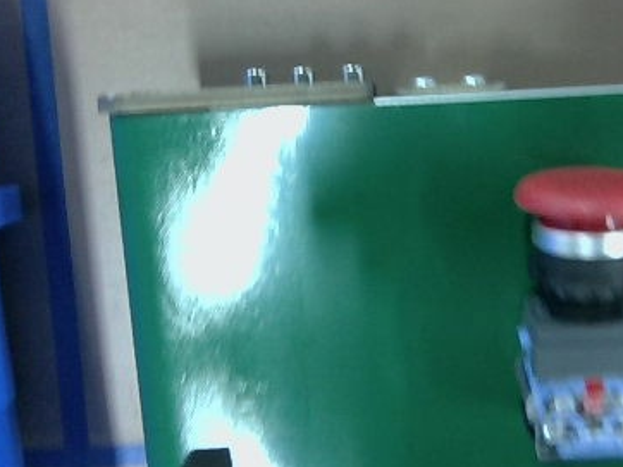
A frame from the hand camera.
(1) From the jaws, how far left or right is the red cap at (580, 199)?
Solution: Right 31 millimetres
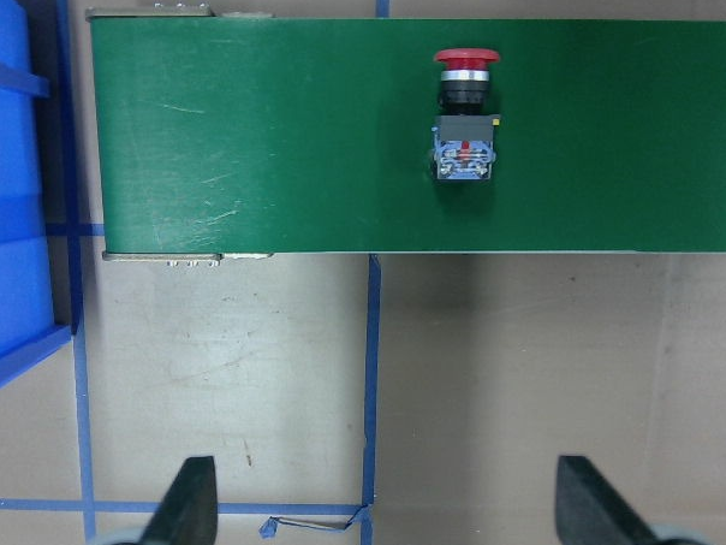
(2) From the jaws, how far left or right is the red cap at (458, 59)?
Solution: Right 55 millimetres
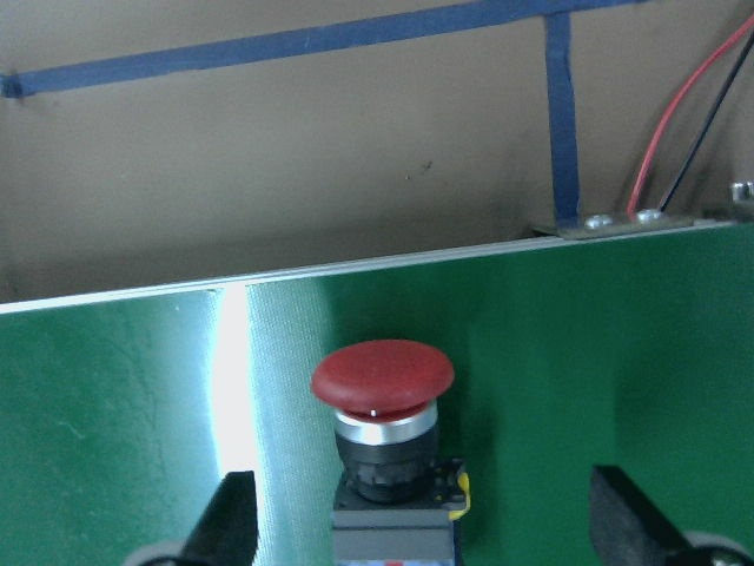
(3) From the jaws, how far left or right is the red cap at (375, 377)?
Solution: Left 13 millimetres
